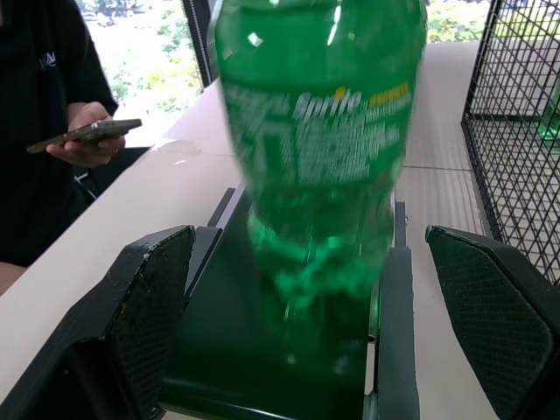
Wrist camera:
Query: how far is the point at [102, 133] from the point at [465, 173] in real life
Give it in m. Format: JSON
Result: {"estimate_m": 0.409}
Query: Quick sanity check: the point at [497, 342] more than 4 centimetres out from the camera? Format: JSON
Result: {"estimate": true}
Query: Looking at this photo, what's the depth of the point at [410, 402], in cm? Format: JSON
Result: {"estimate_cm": 11.0}
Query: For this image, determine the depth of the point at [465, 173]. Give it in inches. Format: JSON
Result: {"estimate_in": 12.5}
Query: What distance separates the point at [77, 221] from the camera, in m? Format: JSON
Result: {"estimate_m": 0.331}
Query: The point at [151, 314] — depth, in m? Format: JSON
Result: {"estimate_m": 0.069}
